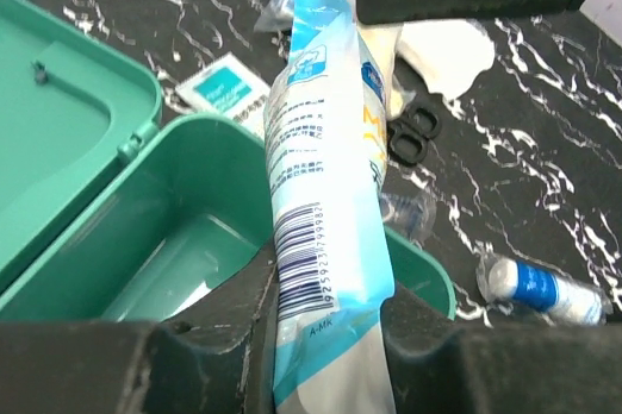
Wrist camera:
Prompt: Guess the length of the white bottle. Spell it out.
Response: four inches

